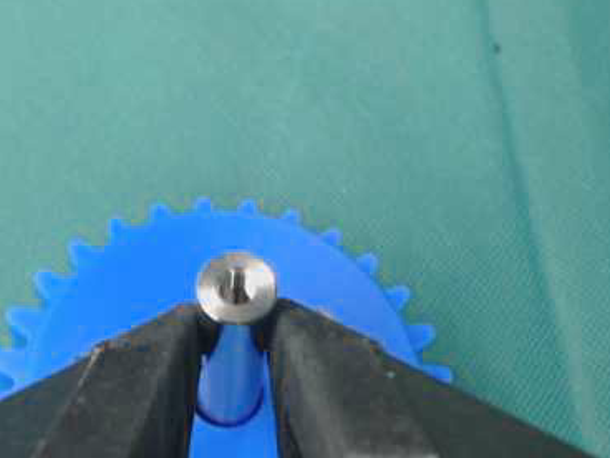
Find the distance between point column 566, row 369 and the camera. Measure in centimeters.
I'd estimate 24.2 centimeters.

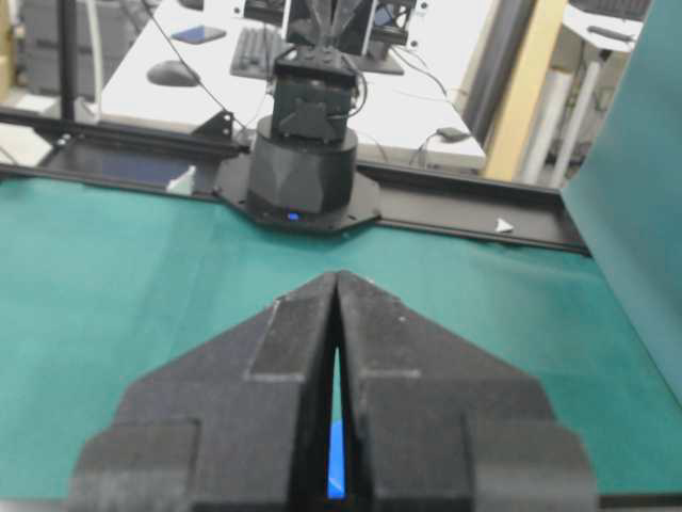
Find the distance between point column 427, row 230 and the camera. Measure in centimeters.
I'd estimate 80.1 centimeters.

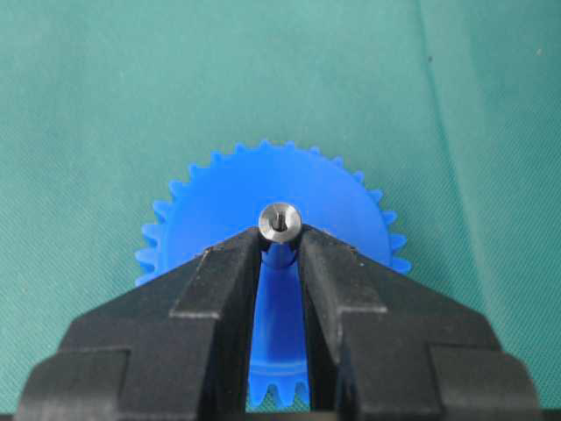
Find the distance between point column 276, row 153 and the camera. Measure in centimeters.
I'd estimate 18.4 centimeters.

